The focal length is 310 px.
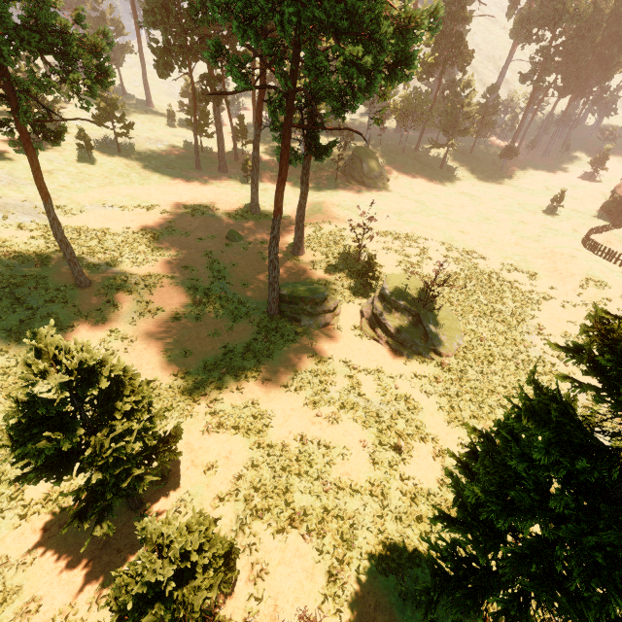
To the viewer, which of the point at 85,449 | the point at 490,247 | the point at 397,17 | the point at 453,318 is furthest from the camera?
the point at 490,247

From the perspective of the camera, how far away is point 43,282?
71.5 feet

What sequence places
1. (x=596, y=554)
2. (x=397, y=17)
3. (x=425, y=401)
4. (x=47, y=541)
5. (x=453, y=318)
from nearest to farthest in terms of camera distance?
(x=596, y=554) < (x=47, y=541) < (x=397, y=17) < (x=425, y=401) < (x=453, y=318)

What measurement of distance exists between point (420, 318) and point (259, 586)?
57.9ft

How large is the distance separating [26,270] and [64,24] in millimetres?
15575

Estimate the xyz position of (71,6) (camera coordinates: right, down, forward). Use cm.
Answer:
(-4983, -6337, 6469)

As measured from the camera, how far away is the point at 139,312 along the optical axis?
2147 centimetres

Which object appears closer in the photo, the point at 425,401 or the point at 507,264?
the point at 425,401

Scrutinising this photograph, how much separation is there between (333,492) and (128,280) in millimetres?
20164

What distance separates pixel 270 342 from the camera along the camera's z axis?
2161 cm

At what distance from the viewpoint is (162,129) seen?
2280 inches

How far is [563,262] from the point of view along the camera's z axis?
32750mm

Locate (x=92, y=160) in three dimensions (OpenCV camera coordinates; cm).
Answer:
(-2657, -1829, 3788)

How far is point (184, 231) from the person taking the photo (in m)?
31.1

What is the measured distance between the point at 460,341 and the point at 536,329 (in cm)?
762

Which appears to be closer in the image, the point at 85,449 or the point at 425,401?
the point at 85,449

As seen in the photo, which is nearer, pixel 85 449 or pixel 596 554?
pixel 596 554

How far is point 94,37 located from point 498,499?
82.2ft

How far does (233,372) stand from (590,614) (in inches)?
667

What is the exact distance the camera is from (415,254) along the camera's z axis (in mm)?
33625

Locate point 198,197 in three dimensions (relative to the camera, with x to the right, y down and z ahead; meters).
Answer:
(-13.49, -13.61, 37.38)

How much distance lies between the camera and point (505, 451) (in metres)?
7.05

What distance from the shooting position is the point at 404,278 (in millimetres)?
24188
